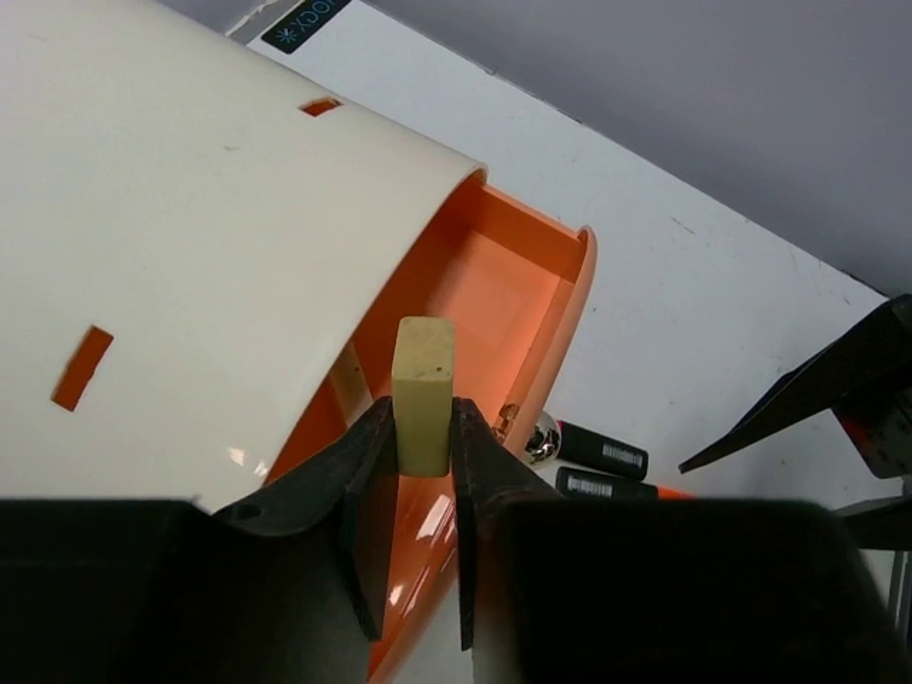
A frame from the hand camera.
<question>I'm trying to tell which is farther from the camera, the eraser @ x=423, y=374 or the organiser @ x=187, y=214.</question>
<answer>organiser</answer>
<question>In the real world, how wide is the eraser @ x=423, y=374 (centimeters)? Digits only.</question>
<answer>1.3</answer>
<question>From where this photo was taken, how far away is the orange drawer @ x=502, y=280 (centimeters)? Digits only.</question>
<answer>25.3</answer>
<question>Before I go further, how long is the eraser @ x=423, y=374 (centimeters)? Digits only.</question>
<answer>4.1</answer>
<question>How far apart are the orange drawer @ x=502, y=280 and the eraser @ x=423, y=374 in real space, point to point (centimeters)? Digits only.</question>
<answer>13.9</answer>
